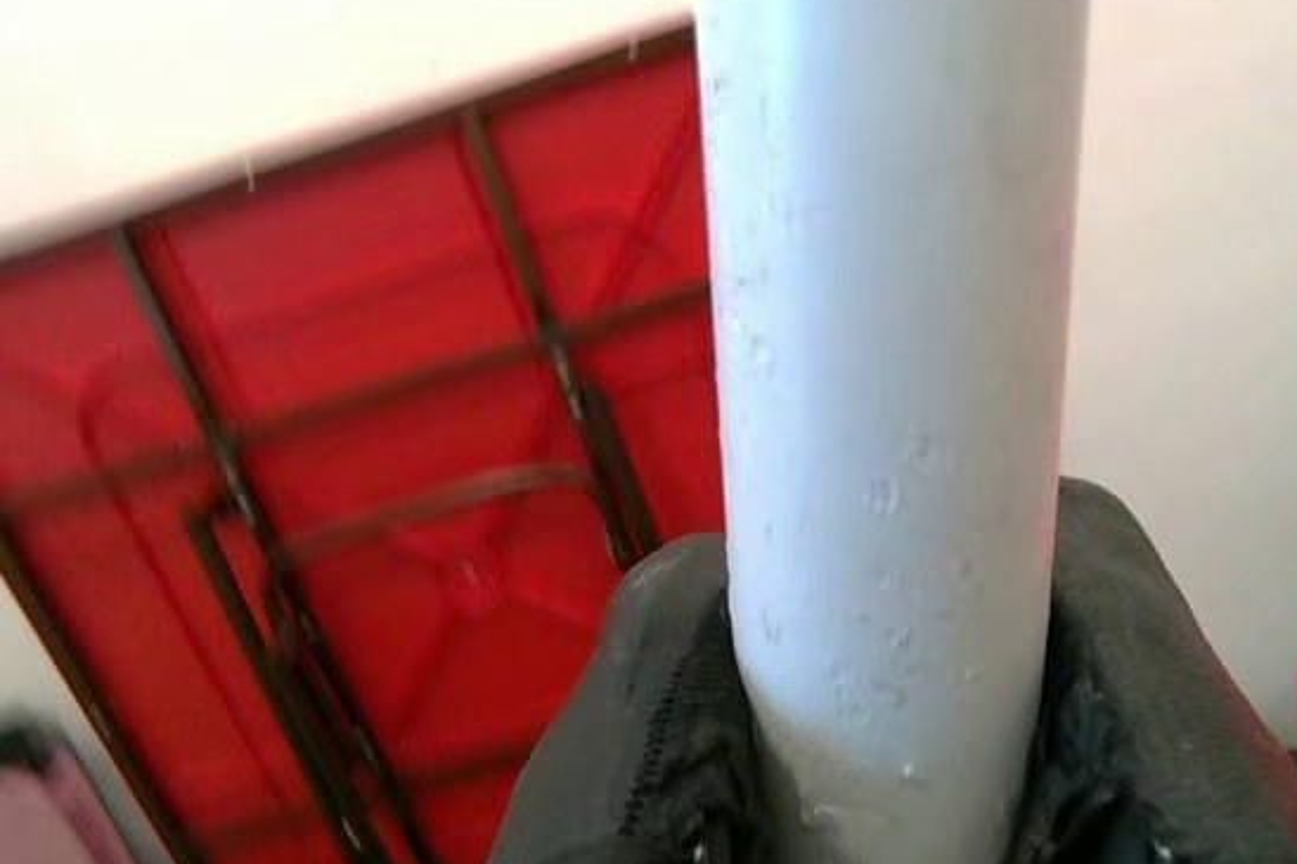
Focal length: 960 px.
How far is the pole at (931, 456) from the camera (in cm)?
6.1
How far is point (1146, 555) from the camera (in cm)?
7.5
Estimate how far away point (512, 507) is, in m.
0.904
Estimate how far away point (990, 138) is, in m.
0.059
